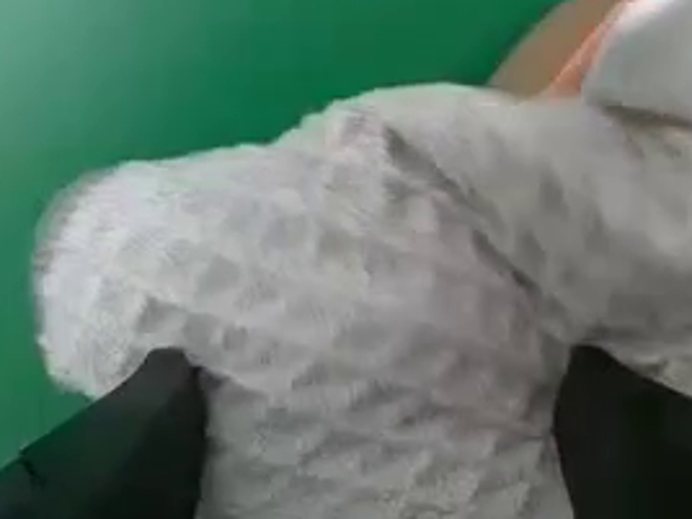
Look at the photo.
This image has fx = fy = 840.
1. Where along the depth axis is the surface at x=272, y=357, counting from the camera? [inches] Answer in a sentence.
From the lens, the surface at x=272, y=357 is about 4.0 in away.
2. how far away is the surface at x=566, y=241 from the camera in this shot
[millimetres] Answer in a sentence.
The surface at x=566, y=241 sits 106 mm from the camera.
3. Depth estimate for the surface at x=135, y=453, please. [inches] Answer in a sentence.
Measured from the camera, the surface at x=135, y=453 is 2.9 in away.
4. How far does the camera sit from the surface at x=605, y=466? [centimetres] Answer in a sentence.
From the viewpoint of this photo, the surface at x=605, y=466 is 9.2 cm away.
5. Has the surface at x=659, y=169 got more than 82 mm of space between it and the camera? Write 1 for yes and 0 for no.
1
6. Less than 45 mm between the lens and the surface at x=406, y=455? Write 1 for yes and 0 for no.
0
